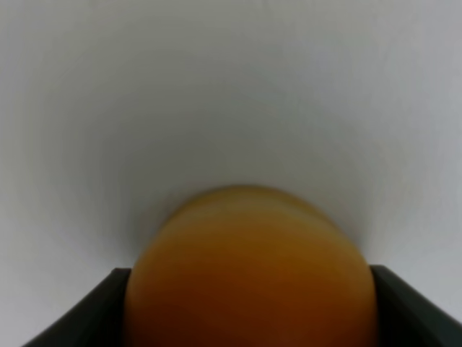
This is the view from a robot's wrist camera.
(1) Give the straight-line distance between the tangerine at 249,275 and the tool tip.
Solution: The fingertips are 40 mm from the tangerine at 249,275.
